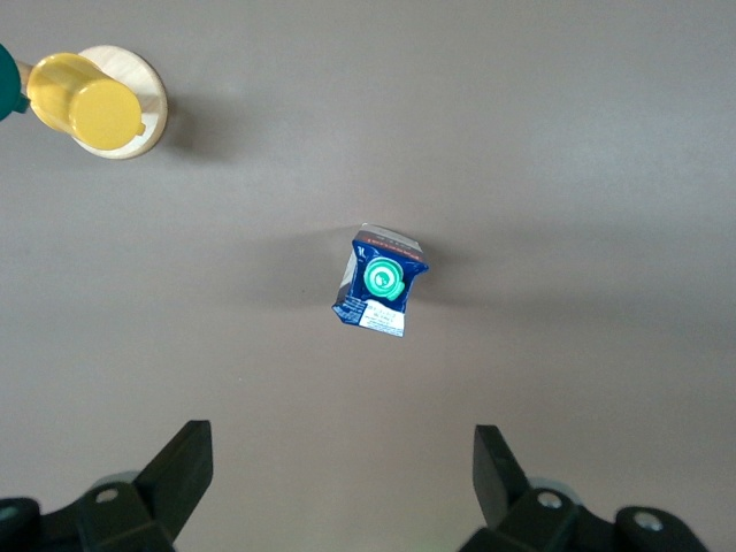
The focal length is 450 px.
How wide is the green cap at (382,276), for grasping purposes?
Answer:
Roughly 3.5 cm.
